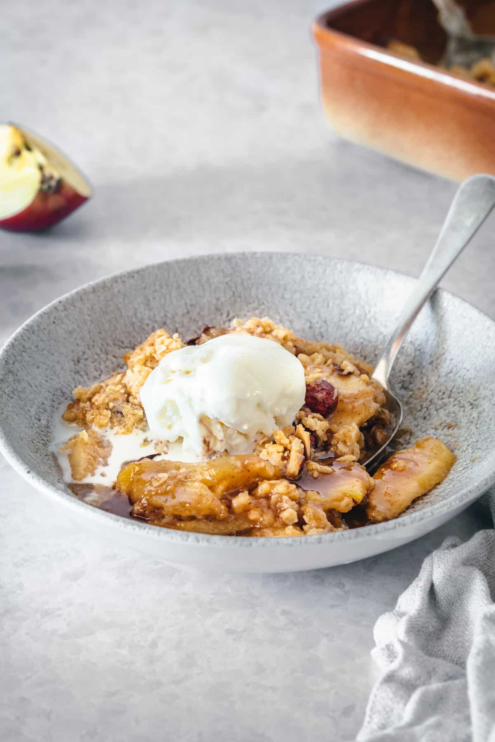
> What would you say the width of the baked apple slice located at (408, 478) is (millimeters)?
About 18 millimeters, judging by the image.
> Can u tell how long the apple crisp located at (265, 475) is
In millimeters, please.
About 144 millimeters.
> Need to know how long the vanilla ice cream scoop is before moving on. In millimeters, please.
Somewhere around 61 millimeters.
